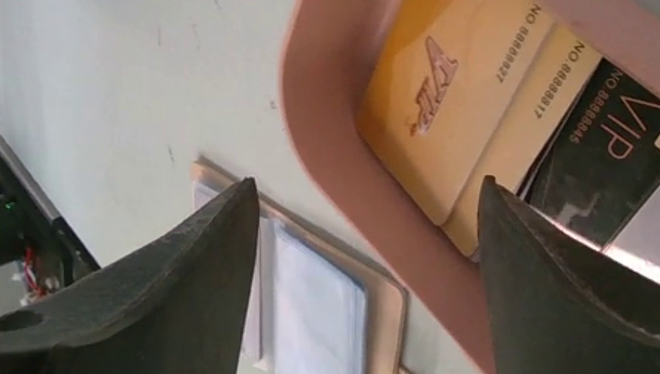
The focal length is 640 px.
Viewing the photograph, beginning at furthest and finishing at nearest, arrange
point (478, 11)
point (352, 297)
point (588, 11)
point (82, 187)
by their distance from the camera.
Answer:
point (82, 187), point (352, 297), point (478, 11), point (588, 11)

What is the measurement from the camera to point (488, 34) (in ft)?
0.58

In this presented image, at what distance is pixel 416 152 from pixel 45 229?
1.577 feet

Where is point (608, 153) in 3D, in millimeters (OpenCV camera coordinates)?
(74, -9, 165)

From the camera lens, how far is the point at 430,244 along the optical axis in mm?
210

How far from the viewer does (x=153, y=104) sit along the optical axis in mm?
390

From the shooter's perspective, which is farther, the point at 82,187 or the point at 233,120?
the point at 82,187

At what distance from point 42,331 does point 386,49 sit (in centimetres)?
16.3

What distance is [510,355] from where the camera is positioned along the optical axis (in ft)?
0.38

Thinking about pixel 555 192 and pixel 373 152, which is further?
pixel 373 152

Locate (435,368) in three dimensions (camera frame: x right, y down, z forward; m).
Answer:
(0.044, 0.074, 0.267)

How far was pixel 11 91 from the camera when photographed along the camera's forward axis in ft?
1.95

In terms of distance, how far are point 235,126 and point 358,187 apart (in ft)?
0.41

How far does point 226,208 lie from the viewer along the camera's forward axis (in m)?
0.12

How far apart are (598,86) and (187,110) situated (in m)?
0.25

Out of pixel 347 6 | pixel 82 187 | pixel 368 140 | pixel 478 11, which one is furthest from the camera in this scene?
pixel 82 187

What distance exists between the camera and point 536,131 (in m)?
0.17

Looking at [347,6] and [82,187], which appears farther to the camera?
[82,187]

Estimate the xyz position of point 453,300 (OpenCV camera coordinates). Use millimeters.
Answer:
(38, 34, 198)

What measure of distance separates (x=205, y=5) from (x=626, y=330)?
28.6 centimetres

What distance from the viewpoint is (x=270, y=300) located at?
332 mm

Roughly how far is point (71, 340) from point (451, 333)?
144 millimetres

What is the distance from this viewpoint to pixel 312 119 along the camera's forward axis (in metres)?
0.23
